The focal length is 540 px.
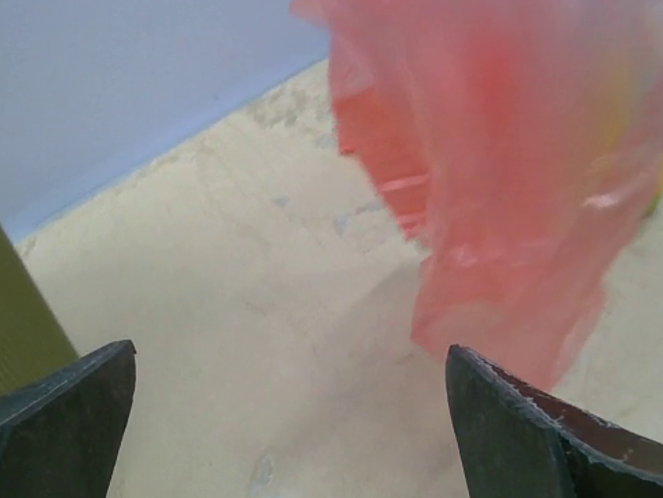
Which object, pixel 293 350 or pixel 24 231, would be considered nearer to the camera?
pixel 293 350

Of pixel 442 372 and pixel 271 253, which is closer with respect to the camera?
pixel 442 372

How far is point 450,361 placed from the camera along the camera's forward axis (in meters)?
0.147

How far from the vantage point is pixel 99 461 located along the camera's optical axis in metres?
0.121

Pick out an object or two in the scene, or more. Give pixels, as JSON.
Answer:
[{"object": "bag", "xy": [516, 118]}]

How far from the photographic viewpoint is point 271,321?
1.426 ft

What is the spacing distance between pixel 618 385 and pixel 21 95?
0.581m

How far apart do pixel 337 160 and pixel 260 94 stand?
0.629 ft

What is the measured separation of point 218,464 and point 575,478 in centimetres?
31.6

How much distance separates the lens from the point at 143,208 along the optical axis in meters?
0.558

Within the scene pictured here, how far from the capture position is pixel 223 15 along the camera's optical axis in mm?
656

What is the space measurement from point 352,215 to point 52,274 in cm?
29.1

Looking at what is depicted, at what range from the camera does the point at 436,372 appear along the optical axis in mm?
386

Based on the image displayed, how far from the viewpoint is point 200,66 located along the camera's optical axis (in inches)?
26.01

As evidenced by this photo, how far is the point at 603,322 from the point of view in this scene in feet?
1.321

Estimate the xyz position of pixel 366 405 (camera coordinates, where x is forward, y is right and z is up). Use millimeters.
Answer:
(373, 25, -110)

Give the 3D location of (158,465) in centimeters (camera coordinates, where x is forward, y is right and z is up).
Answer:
(35.4, -11.7, -14.7)

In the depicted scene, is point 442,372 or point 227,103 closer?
point 442,372
